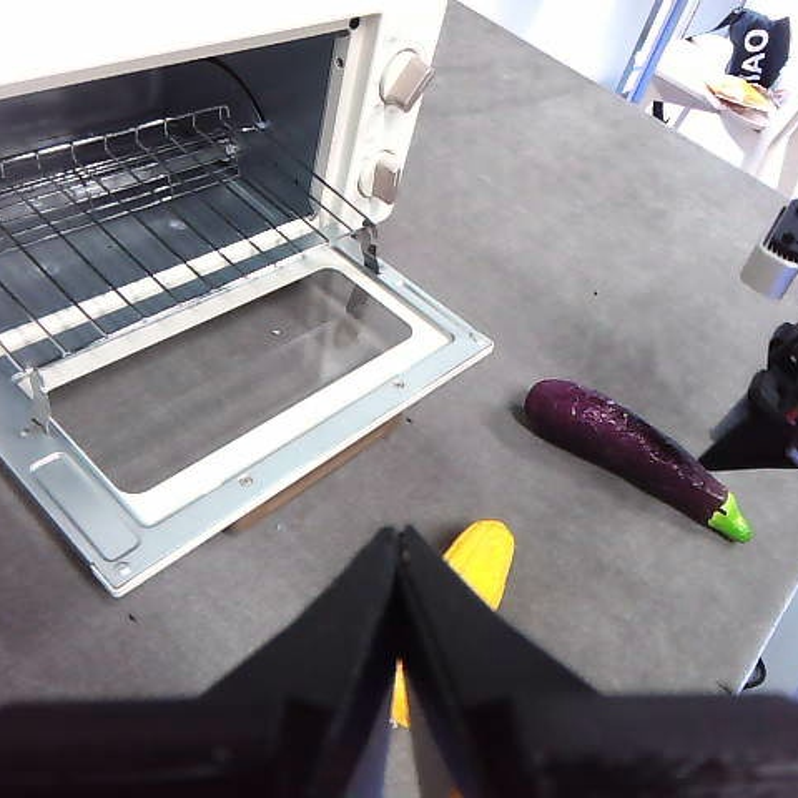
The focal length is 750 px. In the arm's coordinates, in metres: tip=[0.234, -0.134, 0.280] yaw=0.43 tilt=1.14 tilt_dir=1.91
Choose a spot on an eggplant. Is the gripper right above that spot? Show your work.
Eggplant: pixel (571, 414)
Where the gripper would land: below the picture
Gap right in the picture ≈ 0.164 m
Gap up in the picture ≈ 0.283 m
Picture right, in the arm's axes = (cos(yaw), sin(yaw)) = (cos(0.43), sin(0.43)) = (0.909, 0.417)
Picture up, in the arm's axes = (-sin(yaw), cos(yaw)) = (-0.417, 0.909)
Move = gap right × picture right + gap up × picture up = 0.164 × (0.909, 0.417) + 0.283 × (-0.417, 0.909) = (0.031, 0.326) m
Goal = tip + move = (0.234, -0.134) + (0.031, 0.326) = (0.265, 0.192) m
Length of the move = √(0.031² + 0.326²) = 0.327 m
Lined up (within 0.02 m)? 0.327 ≥ 0.02, so no
